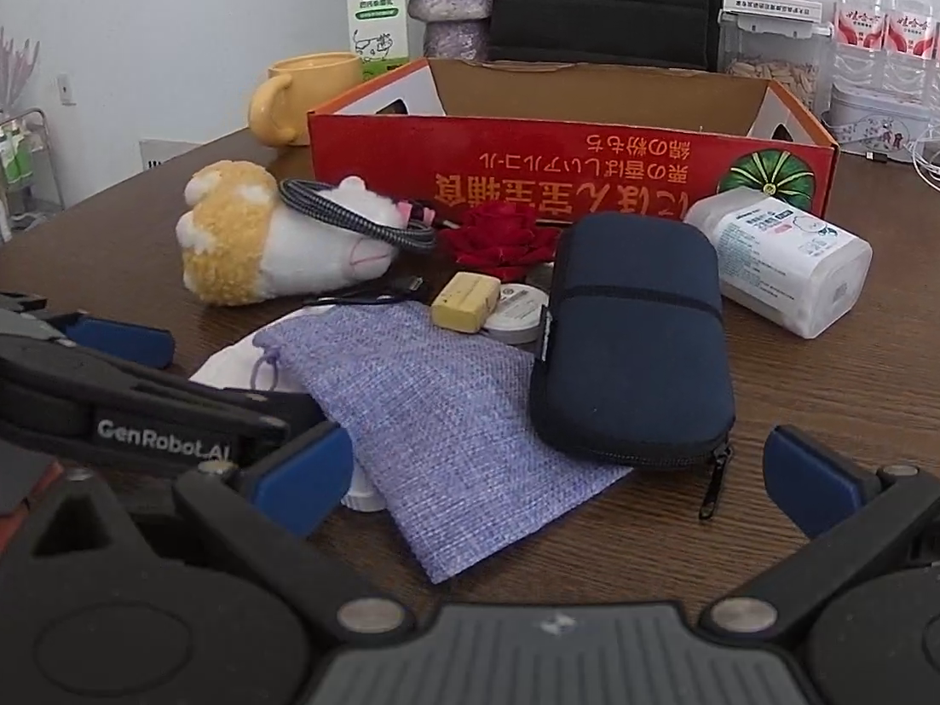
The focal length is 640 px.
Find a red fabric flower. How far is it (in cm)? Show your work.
Pixel: (499, 239)
Edges: (462, 266), (536, 218)
Size in pixels = √((536 - 462)² + (266 - 218)²) = 88 px
Real size ≈ 4.6 cm
Depth = focal length × real size / size in pixels = 640 × 4.6 / 88 = 33.5 cm
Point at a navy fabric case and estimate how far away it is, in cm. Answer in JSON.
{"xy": [632, 366], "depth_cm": 22.1}
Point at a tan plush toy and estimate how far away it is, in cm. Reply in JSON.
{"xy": [244, 246], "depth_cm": 27.9}
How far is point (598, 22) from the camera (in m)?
0.659
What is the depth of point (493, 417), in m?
0.210
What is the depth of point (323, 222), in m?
0.290
